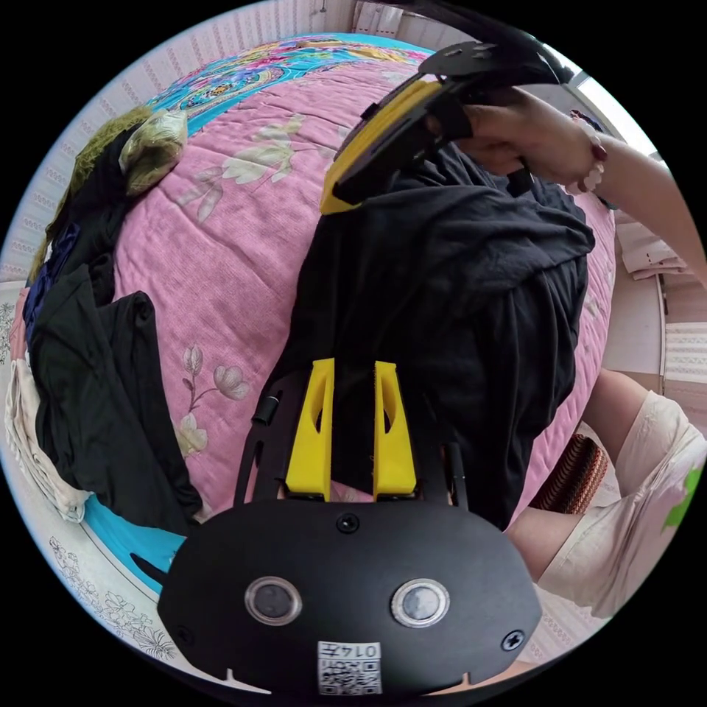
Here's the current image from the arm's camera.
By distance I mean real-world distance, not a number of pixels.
The distance separating point x=208, y=498 and point x=523, y=311 is roughly 42.0 centimetres.
The scene depth at point x=313, y=321 is 17.1 centimetres.
The direct distance between point x=223, y=216 and point x=455, y=202 works out to 25.1 centimetres.
Going straight from point x=313, y=321 to point x=404, y=213 covers 13.3 centimetres.
In camera coordinates, point x=455, y=202 has a depth of 16.4 centimetres.
